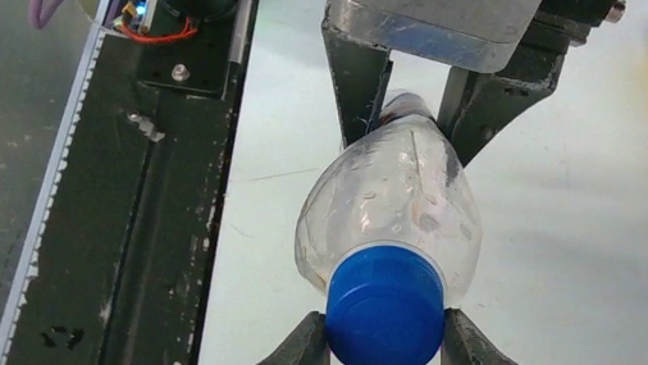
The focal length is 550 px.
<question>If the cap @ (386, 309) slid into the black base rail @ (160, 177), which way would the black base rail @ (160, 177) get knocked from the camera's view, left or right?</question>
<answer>left</answer>
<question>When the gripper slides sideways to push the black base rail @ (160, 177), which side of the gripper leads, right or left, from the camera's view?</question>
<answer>left</answer>
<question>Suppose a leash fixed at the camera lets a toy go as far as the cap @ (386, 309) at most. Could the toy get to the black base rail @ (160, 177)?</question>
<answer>no</answer>
